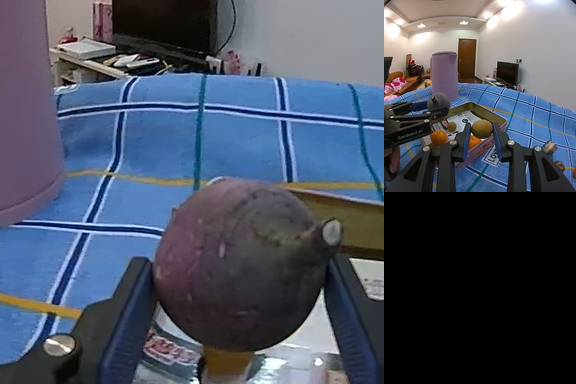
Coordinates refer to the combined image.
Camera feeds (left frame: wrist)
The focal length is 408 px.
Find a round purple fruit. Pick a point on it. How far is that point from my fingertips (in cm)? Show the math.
Where the fingertips would meet: at (239, 268), depth ≈ 13.1 cm
Round purple fruit: at (245, 262), depth ≈ 9.6 cm
Forward = object depth − fingertip depth = 9.6 − 13.1 = -3.5 cm
Right of the fingertips ≈ 0.1 cm
Down from the fingertips ≈ -1.1 cm
Total distance = √(forward² + right² + down²) = √((-3.5)² + 0.1² + (-1.1)²) = 3.7 cm
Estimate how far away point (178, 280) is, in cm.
10.0
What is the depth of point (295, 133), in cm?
37.4
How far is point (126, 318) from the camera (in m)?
0.088
